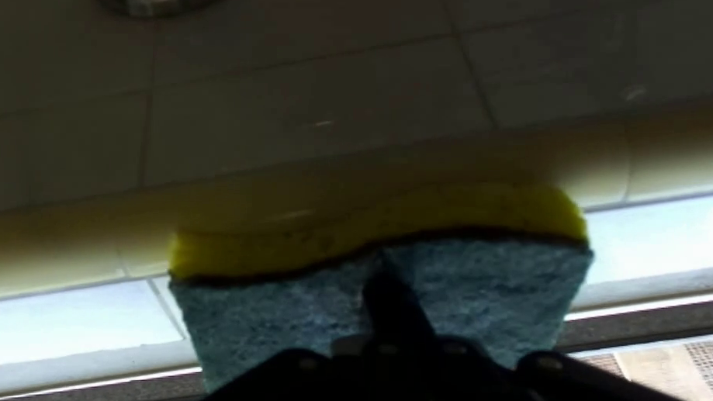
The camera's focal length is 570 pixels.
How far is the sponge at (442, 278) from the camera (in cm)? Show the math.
True size ≈ 11.7 cm
Opposite edges: (176, 299), (588, 267)
Size in pixels = √((588 − 176)² + (299 − 267)²) = 413 px
Depth = focal length × true size / size in pixels = 570 × 11.7 / 413 = 16.1 cm
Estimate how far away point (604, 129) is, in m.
0.16
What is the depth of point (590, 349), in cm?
29.3
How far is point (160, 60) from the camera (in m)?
0.21
